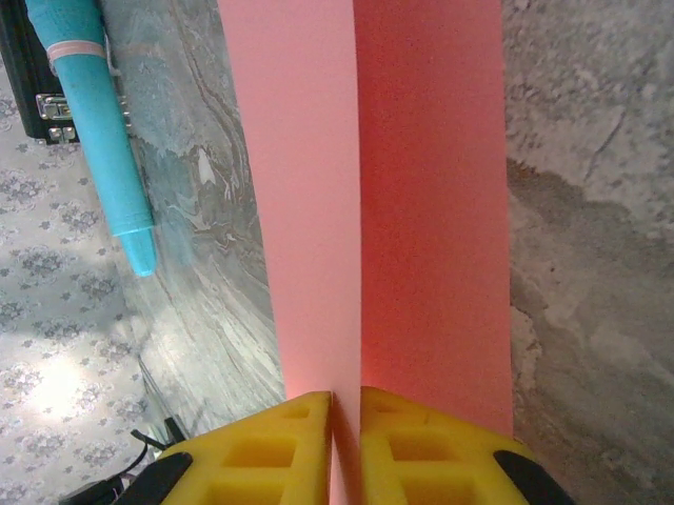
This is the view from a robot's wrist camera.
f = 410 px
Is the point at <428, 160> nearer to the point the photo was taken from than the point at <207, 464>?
no

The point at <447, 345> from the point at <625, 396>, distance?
3.3 cm

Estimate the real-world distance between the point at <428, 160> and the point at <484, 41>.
2.3 cm

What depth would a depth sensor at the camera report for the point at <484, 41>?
6.9 cm

